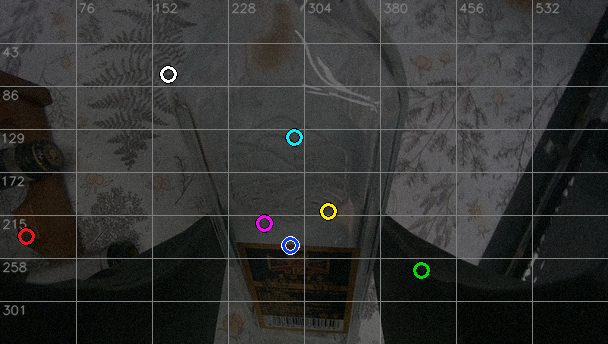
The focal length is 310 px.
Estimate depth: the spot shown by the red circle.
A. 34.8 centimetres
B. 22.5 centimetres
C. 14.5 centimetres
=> B. 22.5 centimetres
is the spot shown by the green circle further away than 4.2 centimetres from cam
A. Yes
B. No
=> A. Yes
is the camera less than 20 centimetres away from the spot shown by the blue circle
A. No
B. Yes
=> B. Yes
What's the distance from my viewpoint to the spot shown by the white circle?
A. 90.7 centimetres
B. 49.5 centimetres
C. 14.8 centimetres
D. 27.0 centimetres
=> D. 27.0 centimetres
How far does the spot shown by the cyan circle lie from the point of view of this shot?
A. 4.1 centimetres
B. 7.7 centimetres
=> B. 7.7 centimetres
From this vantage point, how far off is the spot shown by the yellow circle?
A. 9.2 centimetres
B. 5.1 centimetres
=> A. 9.2 centimetres
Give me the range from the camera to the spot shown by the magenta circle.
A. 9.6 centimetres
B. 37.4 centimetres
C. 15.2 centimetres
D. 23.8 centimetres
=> A. 9.6 centimetres
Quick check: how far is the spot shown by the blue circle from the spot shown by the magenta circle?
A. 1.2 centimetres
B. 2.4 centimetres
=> A. 1.2 centimetres
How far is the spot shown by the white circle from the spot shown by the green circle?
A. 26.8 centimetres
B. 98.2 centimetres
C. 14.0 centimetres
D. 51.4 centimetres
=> A. 26.8 centimetres
